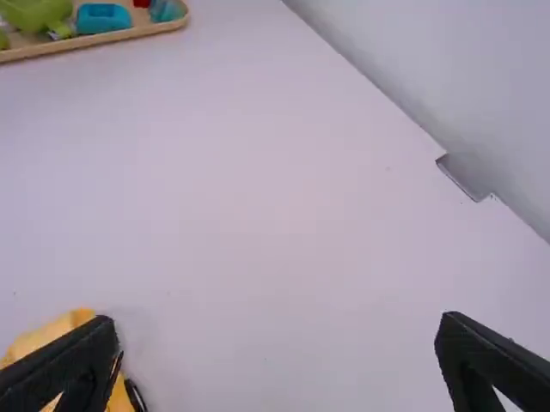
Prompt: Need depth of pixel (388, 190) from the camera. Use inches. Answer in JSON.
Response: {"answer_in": 13.9}

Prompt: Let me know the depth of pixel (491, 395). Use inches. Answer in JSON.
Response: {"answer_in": 3.1}

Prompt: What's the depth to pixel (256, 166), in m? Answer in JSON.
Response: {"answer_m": 0.342}

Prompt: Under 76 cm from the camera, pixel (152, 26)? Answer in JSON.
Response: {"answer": true}

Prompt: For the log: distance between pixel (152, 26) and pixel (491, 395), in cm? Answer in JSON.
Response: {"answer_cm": 48.5}

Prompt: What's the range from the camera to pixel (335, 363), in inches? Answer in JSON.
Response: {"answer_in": 9.9}

